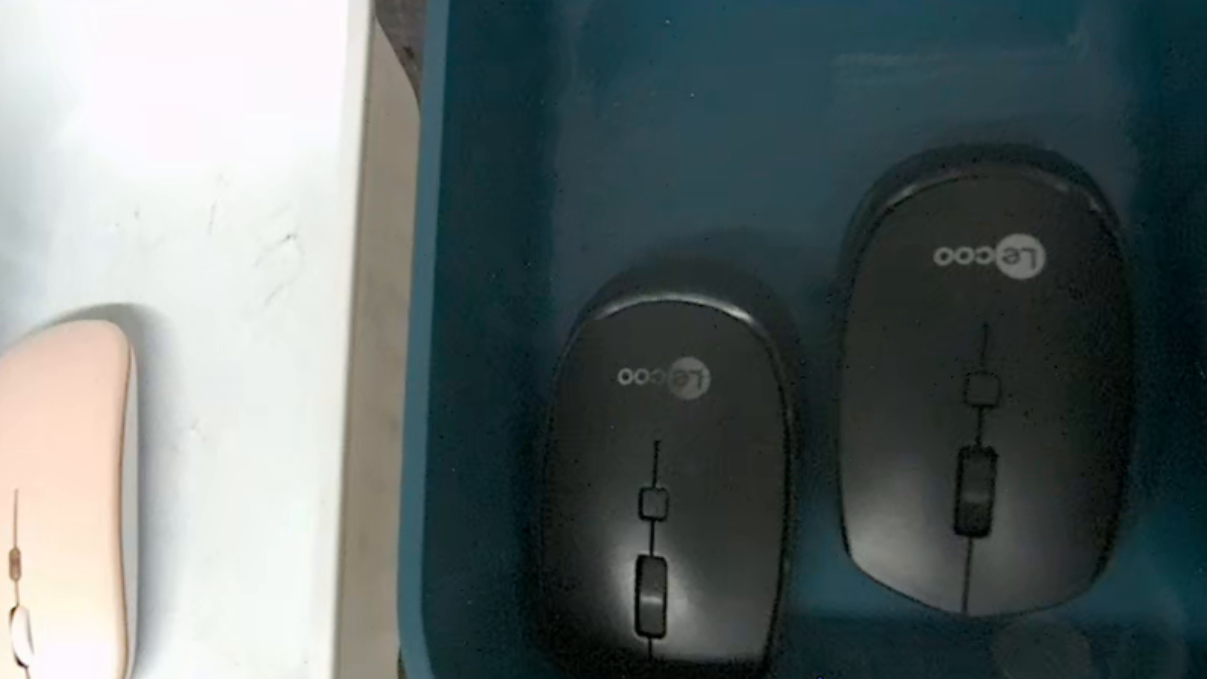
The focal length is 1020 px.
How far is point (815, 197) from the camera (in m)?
0.254
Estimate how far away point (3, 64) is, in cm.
30.2
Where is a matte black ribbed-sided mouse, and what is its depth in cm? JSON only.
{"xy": [661, 553], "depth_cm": 22.0}
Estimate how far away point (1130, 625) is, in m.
0.212
